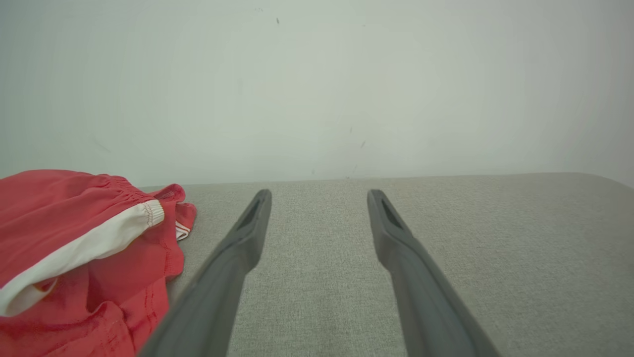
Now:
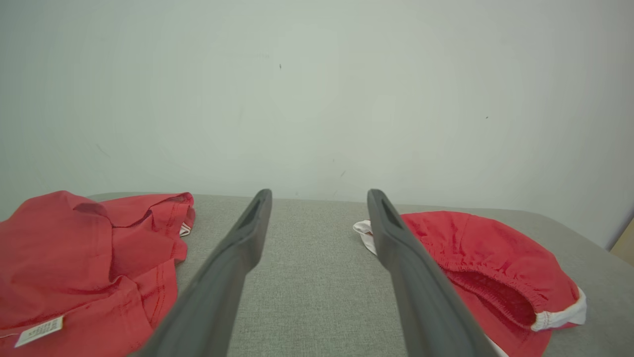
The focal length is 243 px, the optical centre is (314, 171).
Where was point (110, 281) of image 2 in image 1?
[90, 312]
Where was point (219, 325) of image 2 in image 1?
on the gripper
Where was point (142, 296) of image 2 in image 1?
[130, 328]
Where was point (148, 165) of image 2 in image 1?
[150, 154]
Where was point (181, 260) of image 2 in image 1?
[176, 274]
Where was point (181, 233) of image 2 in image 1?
[178, 236]
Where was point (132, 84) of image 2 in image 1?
[115, 65]
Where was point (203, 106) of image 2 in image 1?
[197, 82]
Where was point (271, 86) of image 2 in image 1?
[271, 49]
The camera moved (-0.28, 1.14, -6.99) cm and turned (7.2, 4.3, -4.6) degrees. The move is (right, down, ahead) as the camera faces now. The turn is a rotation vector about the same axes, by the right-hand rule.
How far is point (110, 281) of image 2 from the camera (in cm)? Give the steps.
In image 1: (90, 312)
Lens distortion: too large to triangulate
Depth by eye ≈ 22.0 cm
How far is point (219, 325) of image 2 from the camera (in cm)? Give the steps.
In image 1: it moves with the camera, so can't triangulate
Depth by eye ≈ 6.0 cm
